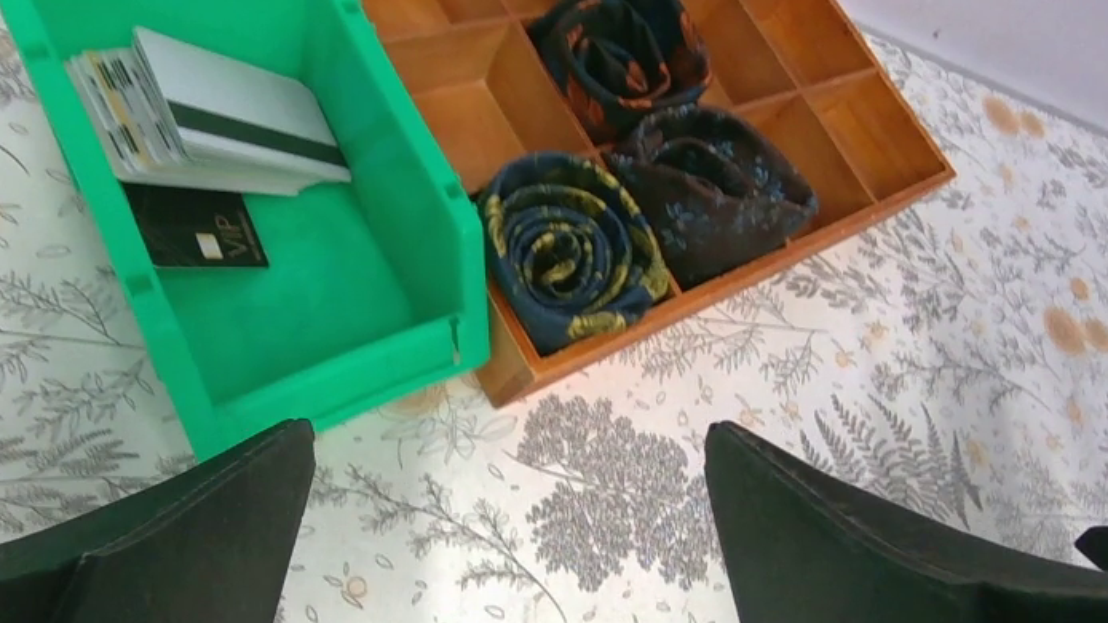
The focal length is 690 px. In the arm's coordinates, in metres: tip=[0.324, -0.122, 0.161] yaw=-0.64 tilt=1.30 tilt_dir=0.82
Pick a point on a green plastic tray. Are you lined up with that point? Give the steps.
Green plastic tray: pixel (312, 337)
Where the gripper would land if it went straight down: (383, 534)
Offset right in the picture ~ -0.038 m
Offset up in the picture ~ 0.081 m
Picture right, in the arm's axes = (cos(yaw), sin(yaw)) = (cos(-0.64), sin(-0.64)) = (0.802, -0.597)
Picture up, in the arm's axes = (-sin(yaw), cos(yaw)) = (0.597, 0.802)
Move = offset right * picture right + offset up * picture up = -0.038 * (0.802, -0.597) + 0.081 * (0.597, 0.802) = (0.018, 0.088) m
Target = tip + move = (0.324, -0.122) + (0.018, 0.088) = (0.342, -0.034) m
Length of the move = sqrt(0.018**2 + 0.088**2) = 0.090 m
Lined up (within 0.02 m)? 0.090 >= 0.02, so no
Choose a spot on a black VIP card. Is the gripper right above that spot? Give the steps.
Black VIP card: pixel (195, 222)
Where the gripper would land if it went straight down: (383, 534)
Offset right in the picture ~ -0.091 m
Offset up in the picture ~ 0.117 m
Picture right, in the arm's axes = (cos(yaw), sin(yaw)) = (cos(-0.64), sin(-0.64)) = (0.802, -0.597)
Picture up, in the arm's axes = (-sin(yaw), cos(yaw)) = (0.597, 0.802)
Move = offset right * picture right + offset up * picture up = -0.091 * (0.802, -0.597) + 0.117 * (0.597, 0.802) = (-0.003, 0.148) m
Target = tip + move = (0.324, -0.122) + (-0.003, 0.148) = (0.321, 0.026) m
Length of the move = sqrt((-0.003)**2 + 0.148**2) = 0.148 m
Lined up (within 0.02 m)? 0.148 >= 0.02, so no
